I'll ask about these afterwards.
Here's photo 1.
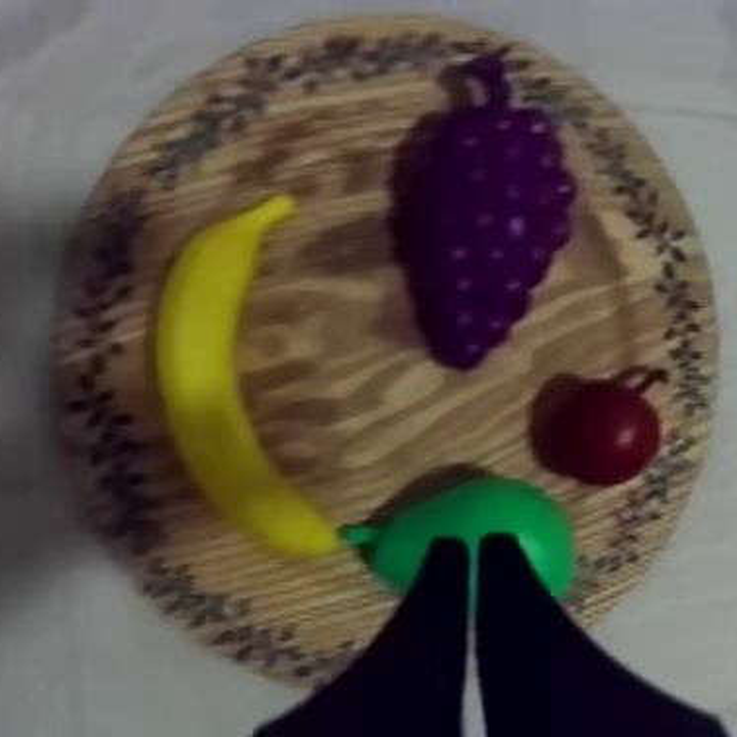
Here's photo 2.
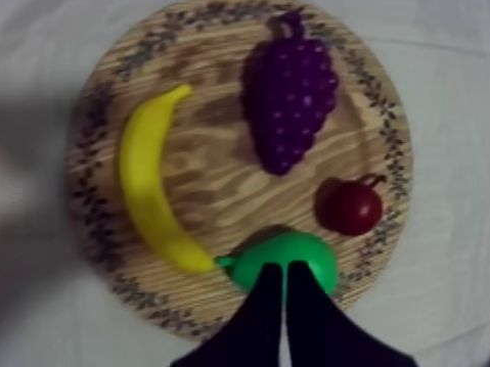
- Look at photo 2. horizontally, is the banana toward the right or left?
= left
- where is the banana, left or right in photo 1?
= left
